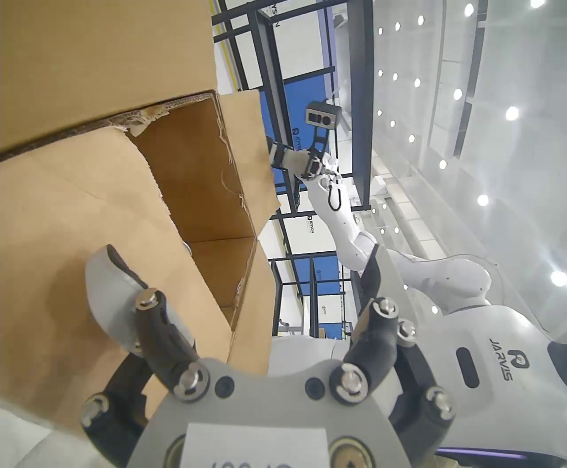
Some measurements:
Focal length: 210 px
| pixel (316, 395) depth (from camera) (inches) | 2.2 |
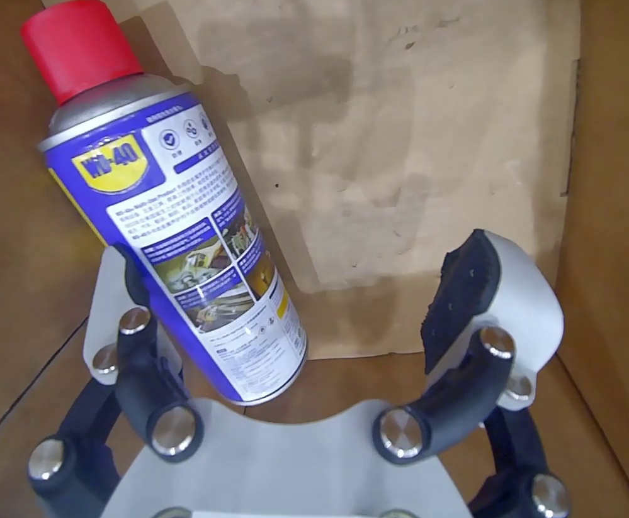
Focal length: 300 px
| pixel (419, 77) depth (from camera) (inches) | 4.8 |
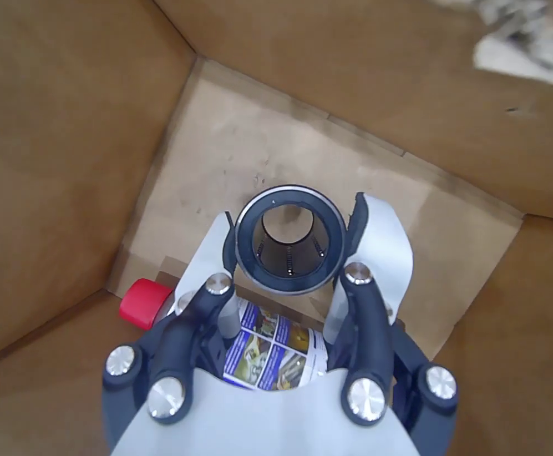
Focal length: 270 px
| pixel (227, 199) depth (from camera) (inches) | 8.5 |
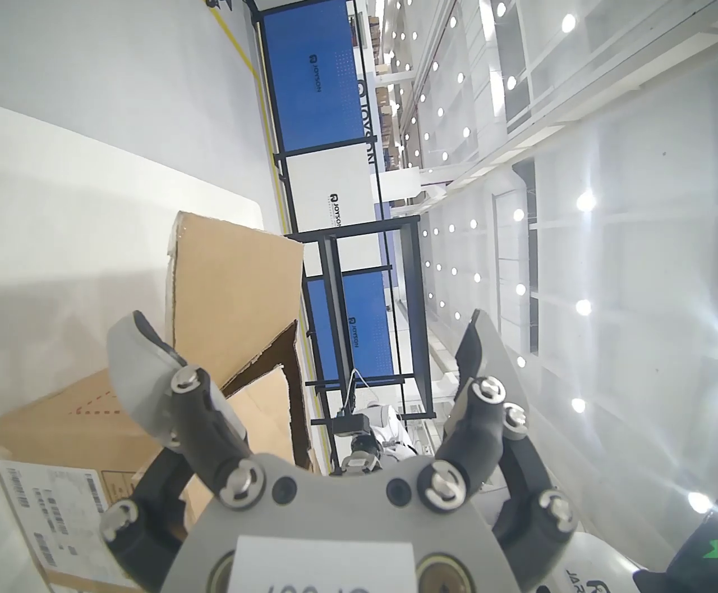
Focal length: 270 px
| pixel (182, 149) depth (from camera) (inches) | 57.0 |
